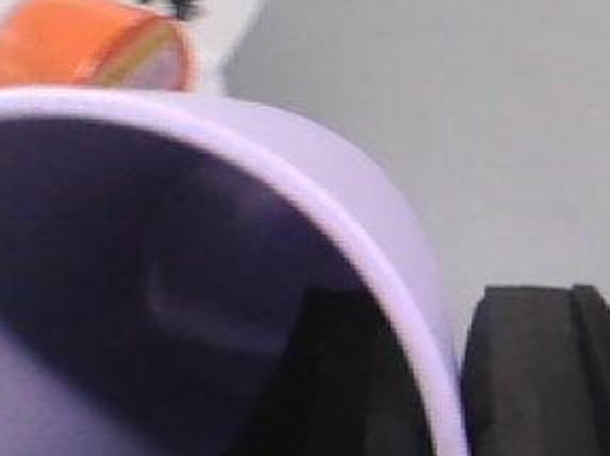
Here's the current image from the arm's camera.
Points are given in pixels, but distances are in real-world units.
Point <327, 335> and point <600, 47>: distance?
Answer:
186 cm
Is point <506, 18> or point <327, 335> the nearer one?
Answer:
point <327, 335>
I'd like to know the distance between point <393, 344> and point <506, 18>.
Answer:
191 cm
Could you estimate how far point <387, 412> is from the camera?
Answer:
10 cm
